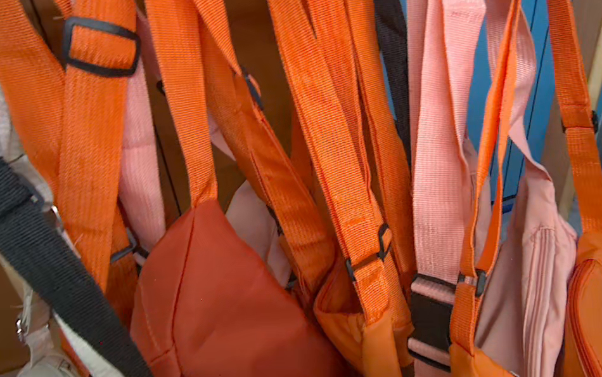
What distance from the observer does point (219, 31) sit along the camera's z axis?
28.5 cm

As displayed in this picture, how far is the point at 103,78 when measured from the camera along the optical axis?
30.7cm

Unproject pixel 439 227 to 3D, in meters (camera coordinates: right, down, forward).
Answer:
(0.104, 0.027, 0.305)

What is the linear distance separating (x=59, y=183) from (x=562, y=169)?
460 millimetres

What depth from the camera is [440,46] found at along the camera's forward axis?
0.287m

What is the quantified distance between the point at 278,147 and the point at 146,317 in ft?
0.480

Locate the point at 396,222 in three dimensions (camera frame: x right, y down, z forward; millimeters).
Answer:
(85, 28, 364)

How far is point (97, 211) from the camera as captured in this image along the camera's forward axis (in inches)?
13.04

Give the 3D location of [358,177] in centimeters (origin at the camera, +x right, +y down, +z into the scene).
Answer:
(4.2, -0.7, 29.4)

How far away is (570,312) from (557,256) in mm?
49

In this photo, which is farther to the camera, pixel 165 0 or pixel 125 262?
pixel 125 262

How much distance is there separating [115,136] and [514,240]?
37.7cm

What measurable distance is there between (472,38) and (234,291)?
24.6 cm

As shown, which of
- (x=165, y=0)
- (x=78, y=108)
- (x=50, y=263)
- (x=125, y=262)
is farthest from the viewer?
(x=125, y=262)

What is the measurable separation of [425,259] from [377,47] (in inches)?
6.39

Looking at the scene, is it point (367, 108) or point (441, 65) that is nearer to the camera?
point (441, 65)

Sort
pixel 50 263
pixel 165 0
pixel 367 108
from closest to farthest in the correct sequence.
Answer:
pixel 50 263
pixel 165 0
pixel 367 108

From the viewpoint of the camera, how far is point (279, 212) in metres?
0.386

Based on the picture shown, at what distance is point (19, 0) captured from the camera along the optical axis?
285mm

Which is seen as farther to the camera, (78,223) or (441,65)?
(78,223)

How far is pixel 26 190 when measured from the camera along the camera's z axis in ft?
0.771

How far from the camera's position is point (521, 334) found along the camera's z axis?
37.3cm

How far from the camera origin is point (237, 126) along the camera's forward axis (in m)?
0.351
